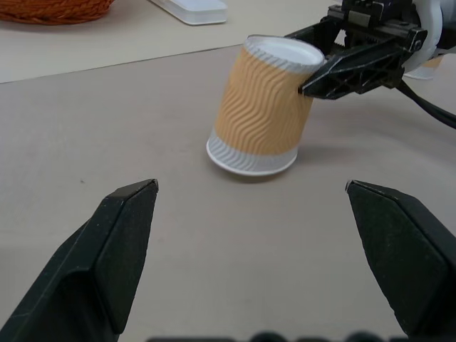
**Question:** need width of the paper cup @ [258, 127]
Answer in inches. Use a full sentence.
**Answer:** The paper cup @ [258, 127] is roughly 2.4 inches across.

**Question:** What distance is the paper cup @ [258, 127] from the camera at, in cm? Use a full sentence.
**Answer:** The depth of the paper cup @ [258, 127] is 19.7 centimetres.

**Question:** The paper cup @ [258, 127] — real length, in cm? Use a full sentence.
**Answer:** Based on the photo, the length of the paper cup @ [258, 127] is estimated at 10.4 centimetres.

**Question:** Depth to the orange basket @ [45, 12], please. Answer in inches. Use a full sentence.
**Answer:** The z-distance from the camera to the orange basket @ [45, 12] is 14.6 inches.

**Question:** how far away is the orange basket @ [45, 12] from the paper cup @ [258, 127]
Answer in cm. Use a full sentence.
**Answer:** The paper cup @ [258, 127] and the orange basket @ [45, 12] are 36.1 centimetres apart.

